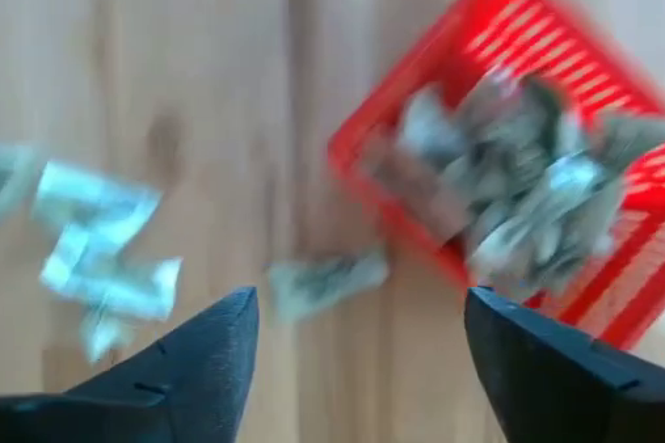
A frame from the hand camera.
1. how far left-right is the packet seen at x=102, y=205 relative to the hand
That's 12 cm to the left.
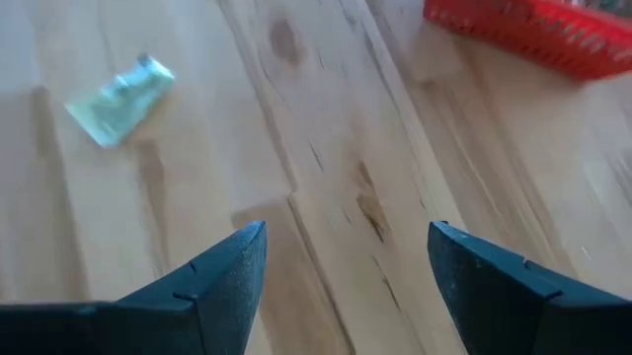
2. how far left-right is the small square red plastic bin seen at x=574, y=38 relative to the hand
That's 13 cm to the right.
